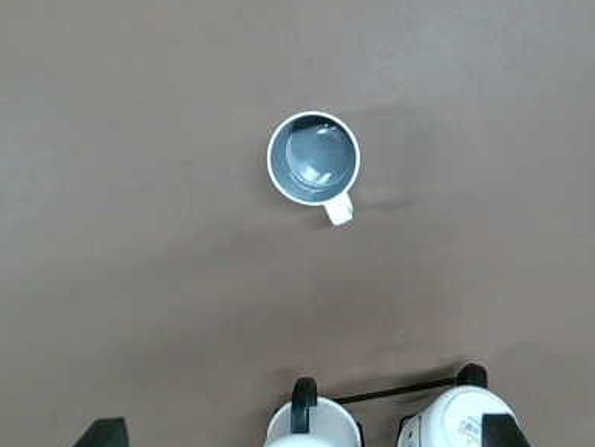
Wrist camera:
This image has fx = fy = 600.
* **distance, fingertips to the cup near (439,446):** 38.1 cm
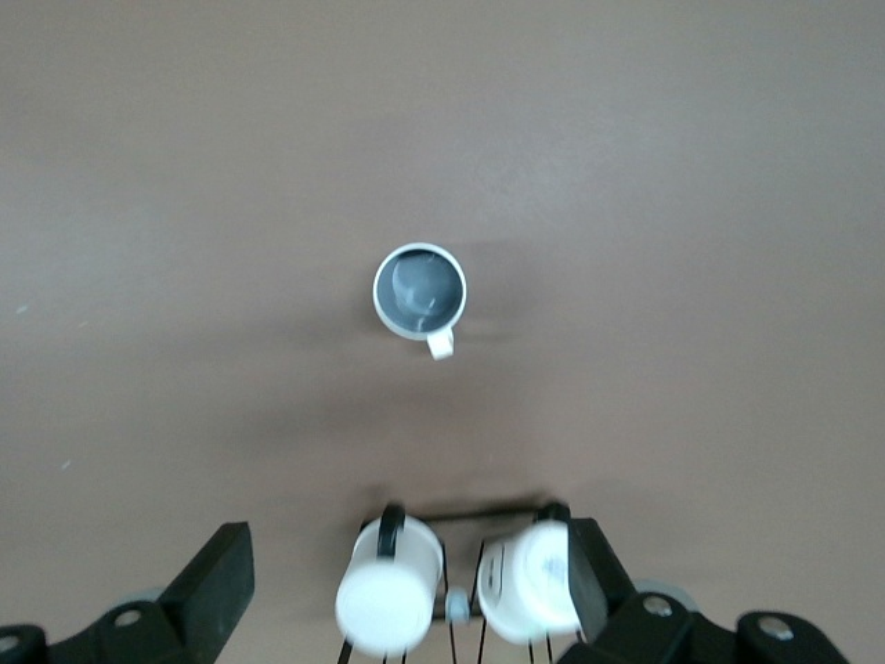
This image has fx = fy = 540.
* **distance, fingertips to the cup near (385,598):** 34.4 cm
